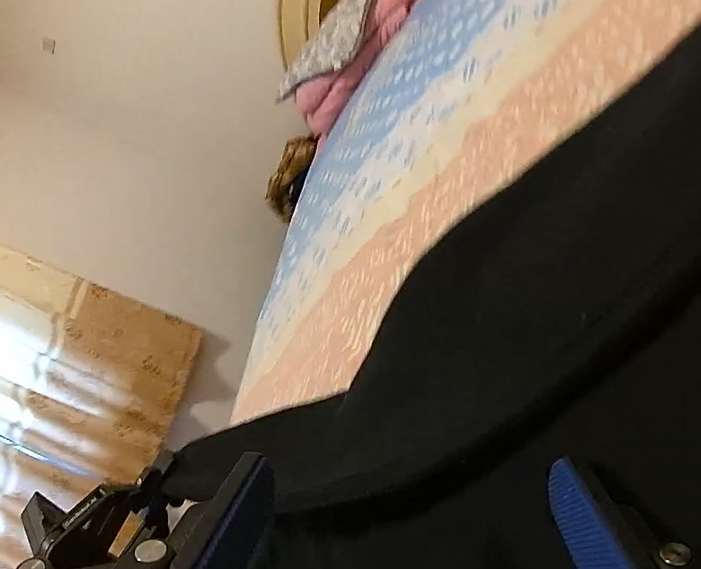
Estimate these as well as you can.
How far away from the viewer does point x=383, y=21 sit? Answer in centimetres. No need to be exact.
119

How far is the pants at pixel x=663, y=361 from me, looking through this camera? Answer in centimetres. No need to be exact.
11

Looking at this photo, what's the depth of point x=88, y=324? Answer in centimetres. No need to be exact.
151

